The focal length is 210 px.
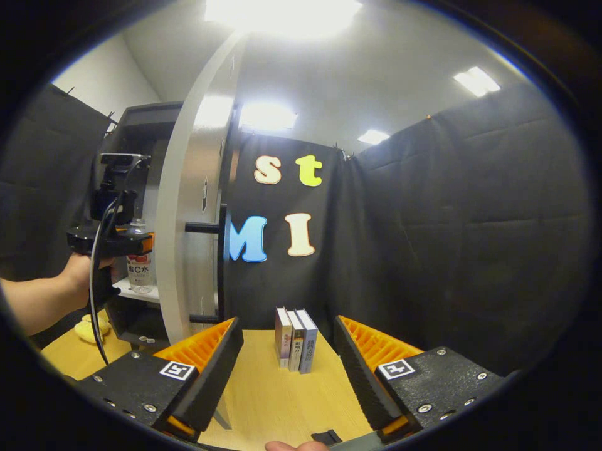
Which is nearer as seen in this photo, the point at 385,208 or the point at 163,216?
the point at 163,216

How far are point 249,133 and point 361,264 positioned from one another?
4.376 ft

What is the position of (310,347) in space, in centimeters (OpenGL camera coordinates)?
(3.4, -41.1, -49.3)

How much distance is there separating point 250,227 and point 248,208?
5.27 inches

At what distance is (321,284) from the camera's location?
45.76 inches

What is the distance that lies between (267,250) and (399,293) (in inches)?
29.74

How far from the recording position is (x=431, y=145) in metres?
0.75

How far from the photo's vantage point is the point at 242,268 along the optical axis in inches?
41.18

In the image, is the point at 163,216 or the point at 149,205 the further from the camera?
the point at 149,205

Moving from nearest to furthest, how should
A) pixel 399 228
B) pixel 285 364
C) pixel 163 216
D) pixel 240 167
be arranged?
pixel 163 216, pixel 285 364, pixel 399 228, pixel 240 167

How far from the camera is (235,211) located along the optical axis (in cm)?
113.7

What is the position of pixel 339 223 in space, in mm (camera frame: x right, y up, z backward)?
(244, 12, -1251)

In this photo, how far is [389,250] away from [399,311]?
1.138 feet

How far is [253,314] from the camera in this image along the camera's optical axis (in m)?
0.99

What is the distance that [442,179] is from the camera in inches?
27.01

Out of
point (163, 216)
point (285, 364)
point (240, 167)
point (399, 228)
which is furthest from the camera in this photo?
point (240, 167)

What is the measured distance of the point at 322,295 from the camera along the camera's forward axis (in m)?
1.15

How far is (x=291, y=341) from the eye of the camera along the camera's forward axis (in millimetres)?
525

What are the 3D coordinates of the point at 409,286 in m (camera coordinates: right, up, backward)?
(0.494, -0.305, -0.770)

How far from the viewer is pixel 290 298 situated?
108.8cm

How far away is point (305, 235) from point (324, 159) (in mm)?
703

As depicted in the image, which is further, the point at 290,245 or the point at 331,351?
the point at 290,245

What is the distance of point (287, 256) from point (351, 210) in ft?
1.69
